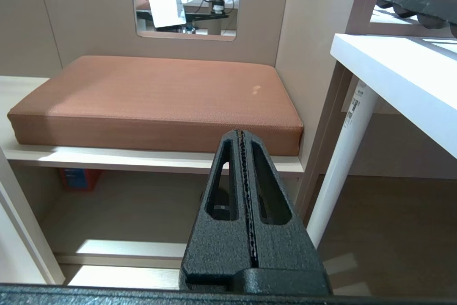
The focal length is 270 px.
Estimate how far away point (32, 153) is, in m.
0.613
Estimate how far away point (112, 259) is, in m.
0.809
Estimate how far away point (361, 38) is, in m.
0.427
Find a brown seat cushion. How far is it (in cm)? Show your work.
Position in the image: (139, 103)
Edges: (24, 98), (295, 110)
Apparent size = sqrt((295 - 24)**2 + (110 - 98)**2) = 271 px
Physical size ~ 64.1 cm
Depth = focal length * physical size / apparent size = 270 * 64.1 / 271 = 63.9 cm
